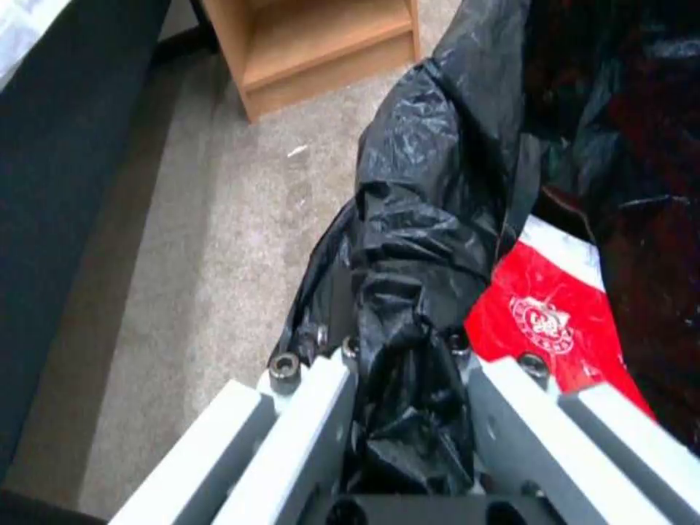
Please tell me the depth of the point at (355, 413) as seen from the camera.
0.100 metres.
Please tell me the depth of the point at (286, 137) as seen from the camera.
0.764 metres.
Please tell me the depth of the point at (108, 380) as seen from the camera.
0.562 metres.
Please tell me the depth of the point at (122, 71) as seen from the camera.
0.533 metres.
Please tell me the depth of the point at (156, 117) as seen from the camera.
0.939 metres.
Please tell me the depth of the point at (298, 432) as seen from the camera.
0.075 metres.
